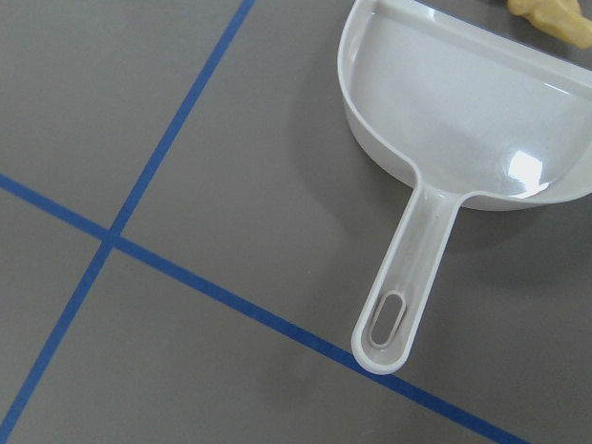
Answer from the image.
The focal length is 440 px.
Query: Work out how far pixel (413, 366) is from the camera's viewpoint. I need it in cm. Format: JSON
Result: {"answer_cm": 32.6}
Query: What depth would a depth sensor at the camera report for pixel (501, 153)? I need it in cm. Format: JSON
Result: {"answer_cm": 35.5}
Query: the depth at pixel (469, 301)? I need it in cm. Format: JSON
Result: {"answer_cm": 33.3}
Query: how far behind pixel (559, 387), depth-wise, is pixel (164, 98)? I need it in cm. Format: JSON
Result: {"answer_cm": 5.6}
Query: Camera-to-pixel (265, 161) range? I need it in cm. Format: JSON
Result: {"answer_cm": 36.1}
